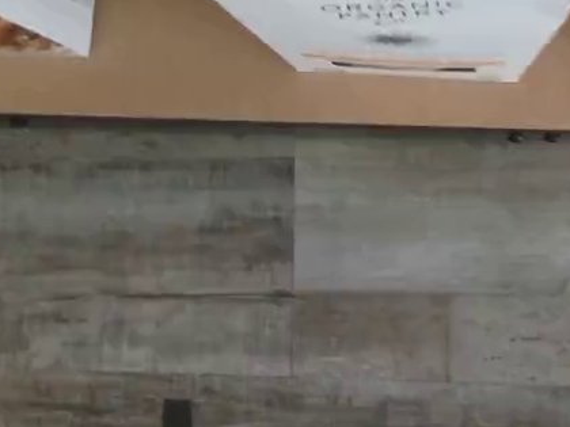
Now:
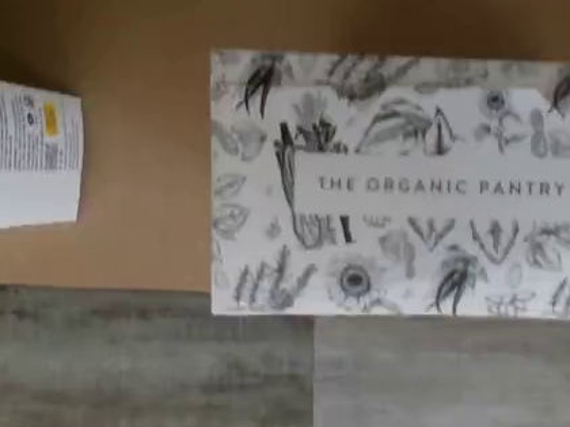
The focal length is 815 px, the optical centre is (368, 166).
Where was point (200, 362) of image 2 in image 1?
[194, 208]
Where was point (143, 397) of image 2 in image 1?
[143, 240]
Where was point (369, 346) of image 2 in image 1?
[343, 192]
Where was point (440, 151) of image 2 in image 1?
out of view
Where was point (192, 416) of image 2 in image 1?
[187, 256]
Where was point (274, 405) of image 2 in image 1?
[260, 245]
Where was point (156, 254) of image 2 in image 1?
[157, 86]
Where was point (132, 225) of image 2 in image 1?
[136, 61]
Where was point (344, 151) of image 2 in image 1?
out of view
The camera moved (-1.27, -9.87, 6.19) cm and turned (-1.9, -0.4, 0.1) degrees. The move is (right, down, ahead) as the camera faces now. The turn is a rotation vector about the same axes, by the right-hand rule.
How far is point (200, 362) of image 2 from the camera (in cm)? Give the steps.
Match in image 1: (194, 208)
Lens distortion: small
With the camera's turn undone = (194, 208) rotated by (1.9, 0.4, -0.1) degrees = (200, 181)
Shift in y = 181 - 362 = -181 px
Pixels from centre = 181 - 166 = 15 px
Depth = (focal length × move down - pixels from centre × move ahead) / shift = (815 × (-9.87) - 15 × 6.19) / (-181) = (-8044.05 - 92.85) / (-181) = -8136.9 / (-181) = 45.0 cm
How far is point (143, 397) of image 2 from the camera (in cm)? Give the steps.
Match in image 1: (143, 240)
Lens distortion: small
With the camera's turn undone = (143, 240) rotated by (1.9, 0.4, -0.1) degrees = (150, 213)
Shift in y = 213 - 397 = -184 px
Pixels from centre = 213 - 166 = 47 px
Depth = (focal length × move down - pixels from centre × move ahead) / shift = (815 × (-9.87) - 47 × 6.19) / (-184) = (-8044.05 - 290.93) / (-184) = -8334.98 / (-184) = 45.3 cm
